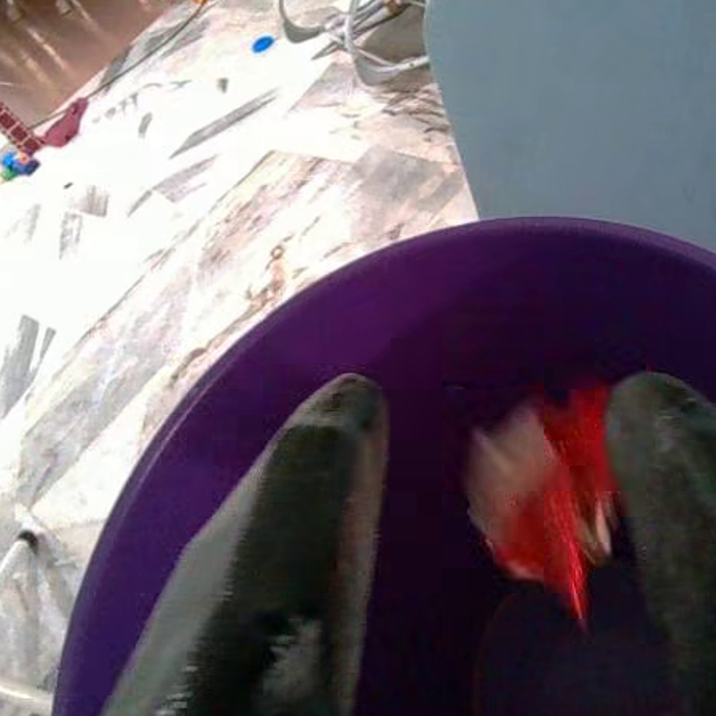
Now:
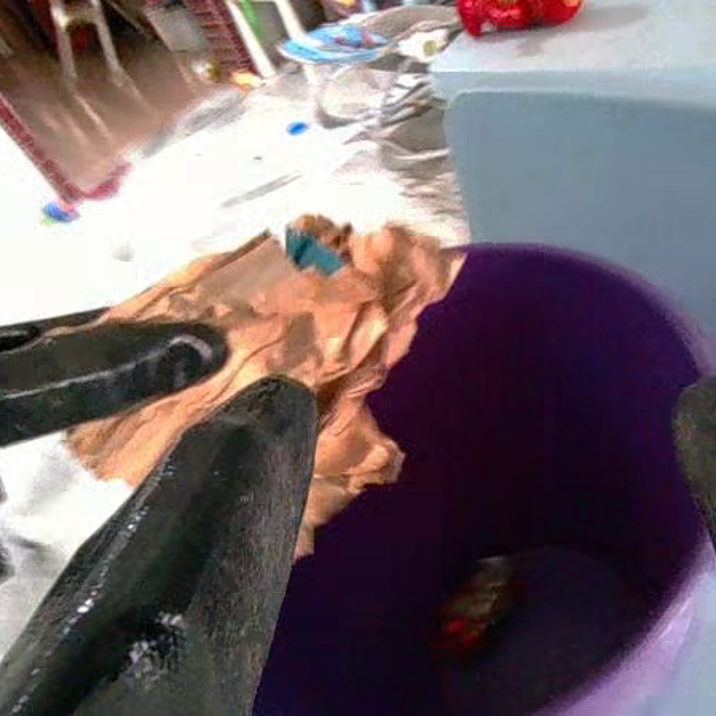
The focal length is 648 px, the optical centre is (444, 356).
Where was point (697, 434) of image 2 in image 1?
on the gripper
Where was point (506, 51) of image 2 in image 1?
out of view
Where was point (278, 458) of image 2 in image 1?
on the gripper
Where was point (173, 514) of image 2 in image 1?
on the gripper
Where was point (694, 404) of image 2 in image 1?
on the gripper
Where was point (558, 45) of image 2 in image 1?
out of view
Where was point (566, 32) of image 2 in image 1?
out of view
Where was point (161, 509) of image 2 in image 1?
on the gripper
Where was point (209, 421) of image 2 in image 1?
on the gripper
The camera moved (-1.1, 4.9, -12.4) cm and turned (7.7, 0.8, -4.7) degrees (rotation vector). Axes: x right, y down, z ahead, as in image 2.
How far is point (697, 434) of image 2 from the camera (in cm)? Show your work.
In image 1: it moves with the camera, so can't triangulate
Depth by eye ≈ 9.4 cm
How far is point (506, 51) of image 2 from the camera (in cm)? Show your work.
In image 1: out of view, so can't triangulate
Depth by eye ≈ 91.9 cm
